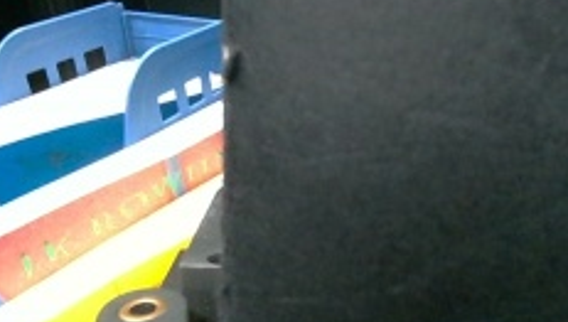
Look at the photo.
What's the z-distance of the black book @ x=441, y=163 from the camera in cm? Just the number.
5.2
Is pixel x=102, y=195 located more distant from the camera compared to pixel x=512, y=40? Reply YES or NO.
YES
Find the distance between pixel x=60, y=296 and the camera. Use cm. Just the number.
17.2
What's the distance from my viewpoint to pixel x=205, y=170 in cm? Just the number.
23.0
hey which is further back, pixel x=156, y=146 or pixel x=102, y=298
pixel x=156, y=146
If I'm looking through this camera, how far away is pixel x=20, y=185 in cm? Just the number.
22.8
